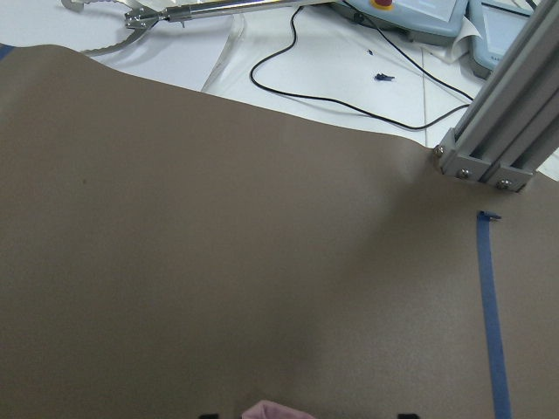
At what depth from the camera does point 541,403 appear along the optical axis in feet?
0.754

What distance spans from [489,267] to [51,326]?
0.274 metres

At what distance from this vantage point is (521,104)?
26.4 centimetres

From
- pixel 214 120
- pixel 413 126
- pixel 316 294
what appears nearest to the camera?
pixel 316 294

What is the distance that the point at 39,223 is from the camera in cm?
24.6

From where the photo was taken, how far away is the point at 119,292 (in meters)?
0.229

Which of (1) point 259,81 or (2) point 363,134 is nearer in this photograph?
(2) point 363,134

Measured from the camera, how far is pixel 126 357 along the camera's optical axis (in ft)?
0.689

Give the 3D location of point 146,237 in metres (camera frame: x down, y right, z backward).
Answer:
(0.016, -0.083, -0.252)

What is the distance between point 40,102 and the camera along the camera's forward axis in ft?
0.994

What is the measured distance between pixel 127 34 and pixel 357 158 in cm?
36.3

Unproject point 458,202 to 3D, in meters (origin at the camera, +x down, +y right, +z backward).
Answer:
(-0.008, 0.137, -0.311)

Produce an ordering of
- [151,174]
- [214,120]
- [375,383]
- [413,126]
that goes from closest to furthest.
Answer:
[375,383] < [151,174] < [214,120] < [413,126]

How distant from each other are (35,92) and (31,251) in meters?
0.142

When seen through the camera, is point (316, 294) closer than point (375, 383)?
No

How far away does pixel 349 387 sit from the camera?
0.718 feet

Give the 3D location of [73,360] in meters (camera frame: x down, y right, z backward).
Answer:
(0.075, -0.104, -0.205)

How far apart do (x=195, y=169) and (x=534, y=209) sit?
265mm

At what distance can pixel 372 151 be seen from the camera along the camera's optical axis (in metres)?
0.330

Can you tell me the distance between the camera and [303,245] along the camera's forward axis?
267mm

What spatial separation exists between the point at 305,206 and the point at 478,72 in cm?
48.9

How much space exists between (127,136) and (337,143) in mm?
161
